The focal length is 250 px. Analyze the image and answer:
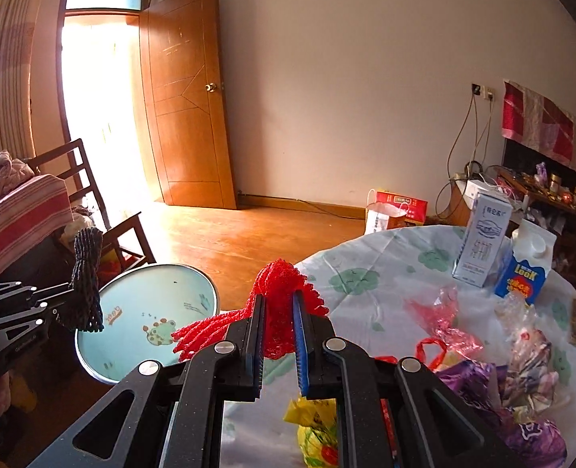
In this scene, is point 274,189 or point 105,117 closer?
point 274,189

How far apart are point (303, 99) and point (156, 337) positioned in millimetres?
1544

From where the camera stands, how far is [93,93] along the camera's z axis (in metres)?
2.042

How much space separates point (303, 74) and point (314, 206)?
3.088 feet

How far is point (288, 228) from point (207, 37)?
4.854 feet

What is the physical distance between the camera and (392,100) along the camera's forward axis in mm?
1264

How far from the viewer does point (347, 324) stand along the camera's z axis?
243 millimetres

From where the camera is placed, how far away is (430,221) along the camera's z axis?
4.892 feet

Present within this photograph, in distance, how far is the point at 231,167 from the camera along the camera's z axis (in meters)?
1.765

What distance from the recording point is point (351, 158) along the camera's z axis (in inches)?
61.14

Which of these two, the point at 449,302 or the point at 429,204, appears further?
the point at 429,204

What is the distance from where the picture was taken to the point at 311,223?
167.8cm

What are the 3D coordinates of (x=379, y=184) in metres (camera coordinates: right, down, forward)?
(0.619, -0.333, 1.574)

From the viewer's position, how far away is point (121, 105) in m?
2.231

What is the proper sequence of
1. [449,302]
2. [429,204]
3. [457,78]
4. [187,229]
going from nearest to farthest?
[449,302] → [457,78] → [429,204] → [187,229]

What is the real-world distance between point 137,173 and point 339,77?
2.072m

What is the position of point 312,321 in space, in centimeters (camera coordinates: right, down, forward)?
(1.0, 3.4, 9.2)

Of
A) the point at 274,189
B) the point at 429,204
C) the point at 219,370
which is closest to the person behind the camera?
the point at 219,370

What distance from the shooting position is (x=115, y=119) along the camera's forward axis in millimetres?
2375

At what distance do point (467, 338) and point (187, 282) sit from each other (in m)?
0.385

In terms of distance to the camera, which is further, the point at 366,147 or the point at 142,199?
the point at 142,199

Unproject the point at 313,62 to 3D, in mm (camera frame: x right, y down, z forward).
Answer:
(174, -1087, 1293)

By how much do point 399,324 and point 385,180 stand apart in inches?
58.27
